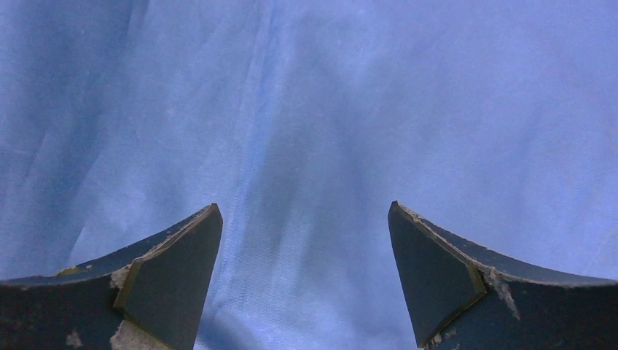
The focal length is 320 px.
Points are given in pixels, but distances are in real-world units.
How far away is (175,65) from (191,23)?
0.027 m

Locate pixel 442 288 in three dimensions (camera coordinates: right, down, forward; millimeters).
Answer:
(39, 33, 91)

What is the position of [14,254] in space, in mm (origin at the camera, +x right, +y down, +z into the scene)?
(-167, 44, 178)

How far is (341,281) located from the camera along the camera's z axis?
0.215 meters

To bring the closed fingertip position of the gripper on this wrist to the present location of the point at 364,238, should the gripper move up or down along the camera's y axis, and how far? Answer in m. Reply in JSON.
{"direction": "down", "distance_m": 0.026}

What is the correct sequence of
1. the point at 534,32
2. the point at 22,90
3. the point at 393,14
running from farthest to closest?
the point at 534,32
the point at 393,14
the point at 22,90

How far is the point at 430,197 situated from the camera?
0.729ft

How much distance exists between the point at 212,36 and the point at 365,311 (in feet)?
0.677

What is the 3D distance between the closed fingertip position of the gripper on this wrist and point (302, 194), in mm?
56

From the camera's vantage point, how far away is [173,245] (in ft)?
0.314

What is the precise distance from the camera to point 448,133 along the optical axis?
0.222 meters

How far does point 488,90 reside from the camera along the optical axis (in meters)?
0.225

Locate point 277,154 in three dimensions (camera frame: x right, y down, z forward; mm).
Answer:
(-19, -14, 201)

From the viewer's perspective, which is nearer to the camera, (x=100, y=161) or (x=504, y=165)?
(x=100, y=161)

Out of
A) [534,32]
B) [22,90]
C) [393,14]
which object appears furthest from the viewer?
[534,32]

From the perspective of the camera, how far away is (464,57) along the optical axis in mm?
220

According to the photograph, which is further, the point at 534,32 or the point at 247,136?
the point at 534,32

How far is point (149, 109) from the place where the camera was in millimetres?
186

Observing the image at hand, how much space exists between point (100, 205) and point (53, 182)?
1.10 inches

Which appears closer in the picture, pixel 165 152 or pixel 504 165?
pixel 165 152

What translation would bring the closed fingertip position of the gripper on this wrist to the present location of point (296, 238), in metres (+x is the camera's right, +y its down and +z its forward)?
(-0.005, 0.024, 0.058)

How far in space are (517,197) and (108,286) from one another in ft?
0.853

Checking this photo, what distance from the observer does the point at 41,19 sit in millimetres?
172

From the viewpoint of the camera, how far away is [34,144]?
0.176 meters

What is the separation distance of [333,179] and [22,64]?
189mm

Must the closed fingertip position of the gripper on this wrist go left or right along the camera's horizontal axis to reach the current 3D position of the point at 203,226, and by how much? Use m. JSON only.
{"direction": "left", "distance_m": 0.039}

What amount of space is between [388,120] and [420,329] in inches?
5.48
